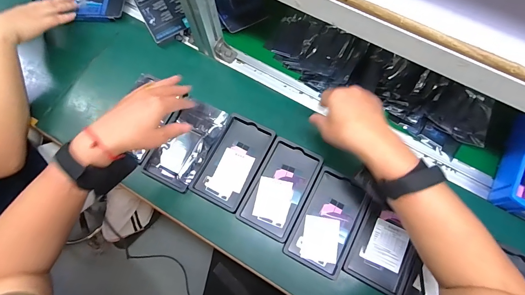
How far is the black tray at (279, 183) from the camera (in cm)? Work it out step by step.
Edge pixels: (300, 146), (258, 230)
Physical size ≈ 16.1 cm
Size in the image = √((300 − 258)² + (230 − 146)²) = 94 px
Focal length ≈ 290 px
Depth = focal length × physical size / size in the image = 290 × 16.1 / 94 = 49.7 cm
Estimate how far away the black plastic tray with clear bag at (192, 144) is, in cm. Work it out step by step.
Edge pixels: (208, 104), (163, 184)
Physical size ≈ 16.6 cm
Size in the image = √((208 − 163)² + (184 − 104)²) = 92 px
Depth = focal length × physical size / size in the image = 290 × 16.6 / 92 = 52.3 cm
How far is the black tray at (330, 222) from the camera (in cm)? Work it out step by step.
Edge pixels: (350, 179), (307, 266)
Physical size ≈ 16.1 cm
Size in the image = √((350 − 307)² + (266 − 179)²) = 97 px
Depth = focal length × physical size / size in the image = 290 × 16.1 / 97 = 48.1 cm
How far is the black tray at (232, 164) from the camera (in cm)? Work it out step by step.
Edge pixels: (255, 122), (211, 202)
Physical size ≈ 16.1 cm
Size in the image = √((255 − 211)² + (202 − 122)²) = 91 px
Depth = focal length × physical size / size in the image = 290 × 16.1 / 91 = 51.3 cm
